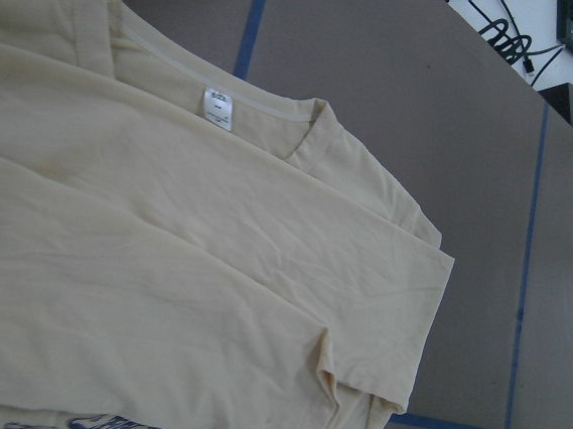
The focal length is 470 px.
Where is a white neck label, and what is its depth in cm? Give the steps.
Location: (218, 105)
Opposite edges: (218, 92), (218, 125)
Size in the image = 125 - 92 = 33 px
Real size: about 2.2 cm
Distance = focal length * real size / size in the image = 470 * 2.2 / 33 = 31.3 cm
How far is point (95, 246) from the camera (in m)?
0.263
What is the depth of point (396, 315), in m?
0.395
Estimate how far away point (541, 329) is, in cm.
53.8
